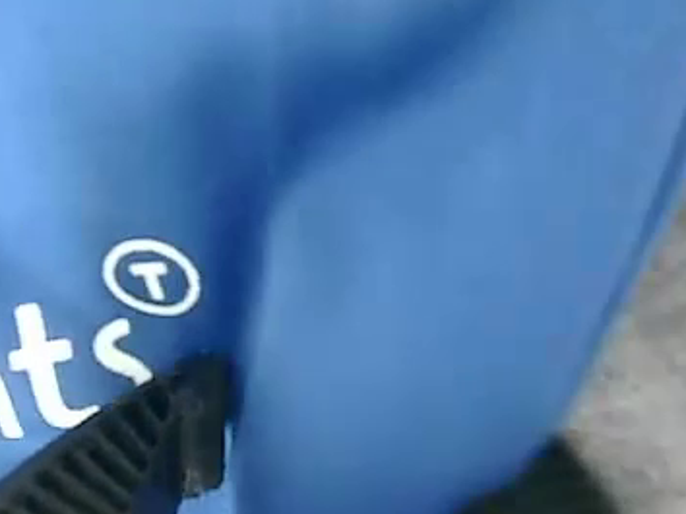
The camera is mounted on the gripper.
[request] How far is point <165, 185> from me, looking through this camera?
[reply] 11.5 centimeters.
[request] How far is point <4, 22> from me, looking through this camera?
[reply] 10.8 centimeters.
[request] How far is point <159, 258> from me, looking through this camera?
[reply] 11.9 centimeters.
